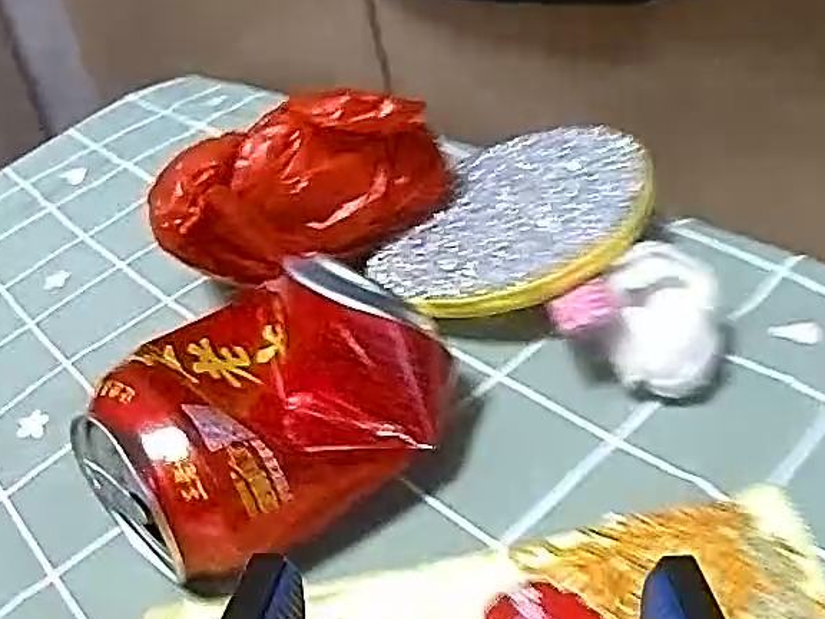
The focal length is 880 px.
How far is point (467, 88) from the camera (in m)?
0.404
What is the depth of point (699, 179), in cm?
32.9
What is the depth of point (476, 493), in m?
0.248
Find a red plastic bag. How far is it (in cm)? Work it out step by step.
Pixel: (333, 169)
Edges: (157, 240), (431, 134)
Size in pixels = √((431 − 157)² + (240 − 134)²) = 294 px
Actual size ≈ 10.5 cm
Distance = focal length × actual size / size in pixels = 880 × 10.5 / 294 = 31.4 cm
